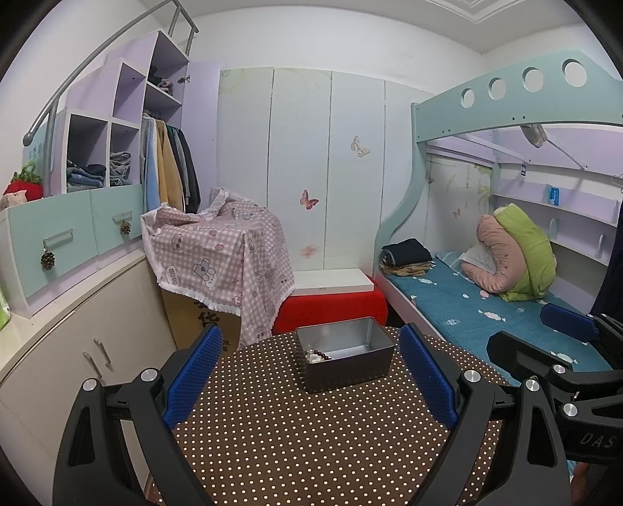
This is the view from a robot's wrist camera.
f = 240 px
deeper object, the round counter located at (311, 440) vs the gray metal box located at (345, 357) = The gray metal box
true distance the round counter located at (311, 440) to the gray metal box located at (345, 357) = 12.9 cm
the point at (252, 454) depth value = 22.6 cm
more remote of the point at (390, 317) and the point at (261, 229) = The point at (390, 317)
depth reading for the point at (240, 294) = 90.8 cm
